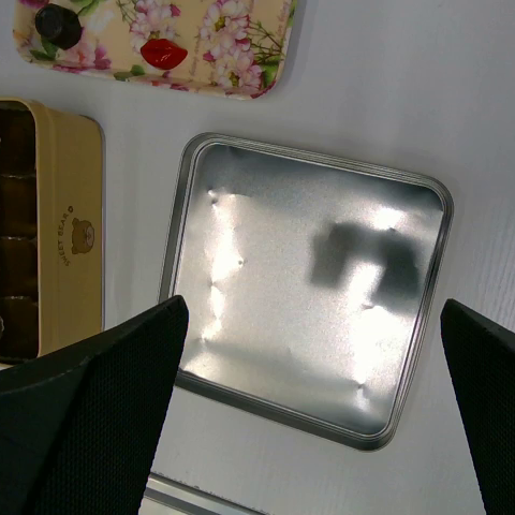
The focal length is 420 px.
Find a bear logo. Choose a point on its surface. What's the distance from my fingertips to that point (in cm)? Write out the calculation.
Where the fingertips would meet: pixel (312, 307), depth ≈ 14.9 cm
Bear logo: pixel (84, 231), depth ≈ 30.4 cm
Forward = object depth - fingertip depth = 30.4 - 14.9 = 15.5 cm
Right of the fingertips ≈ -16.9 cm
Down from the fingertips ≈ -3.7 cm
Distance = sqrt(forward^2 + right^2 + down^2) = sqrt(15.5^2 + (-16.9)^2 + (-3.7)^2) = 23.2 cm
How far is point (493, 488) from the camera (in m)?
0.11
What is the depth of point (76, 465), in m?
0.08
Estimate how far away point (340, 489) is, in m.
0.30
